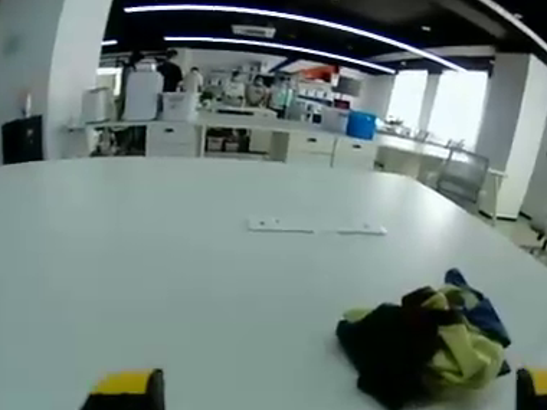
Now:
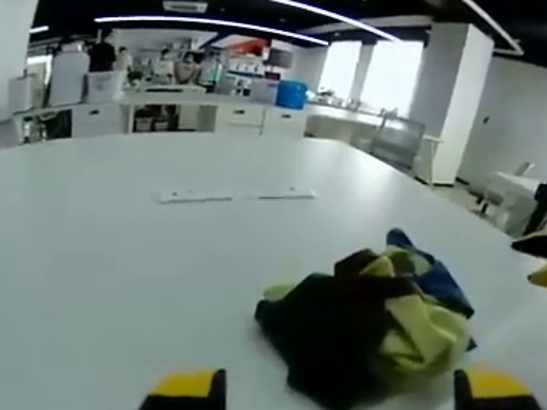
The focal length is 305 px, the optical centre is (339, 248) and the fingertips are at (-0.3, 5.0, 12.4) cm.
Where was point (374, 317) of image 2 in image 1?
[428, 339]
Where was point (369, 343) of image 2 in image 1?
[422, 359]
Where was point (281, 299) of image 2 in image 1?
[358, 321]
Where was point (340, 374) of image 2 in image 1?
[397, 381]
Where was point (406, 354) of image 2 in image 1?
[450, 369]
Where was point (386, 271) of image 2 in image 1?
[441, 304]
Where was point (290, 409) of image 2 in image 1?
[356, 407]
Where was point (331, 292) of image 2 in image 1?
[397, 318]
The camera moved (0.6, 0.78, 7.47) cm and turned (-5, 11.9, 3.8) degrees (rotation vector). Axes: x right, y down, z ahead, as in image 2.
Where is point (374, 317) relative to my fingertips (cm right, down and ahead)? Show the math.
Same point in image 1: (428, 339)
Lens distortion: too large to triangulate
Depth by eye ≈ 23.4 cm
Right of the camera ≈ 2.8 cm
Down from the camera ≈ 5.4 cm
Offset = (right, down, depth) - fingertips = (2.8, 5.4, 23.4) - (-0.3, 5.0, 12.4) = (3.1, 0.4, 11.0) cm
Between the fingers? no
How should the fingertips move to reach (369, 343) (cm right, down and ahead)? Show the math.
Same point in image 1: (422, 359)
Lens distortion: too large to triangulate
Depth by eye ≈ 21.9 cm
Right of the camera ≈ 2.3 cm
Down from the camera ≈ 7.1 cm
Offset = (right, down, depth) - fingertips = (2.3, 7.1, 21.9) - (-0.3, 5.0, 12.4) = (2.6, 2.1, 9.5) cm
Between the fingers? no
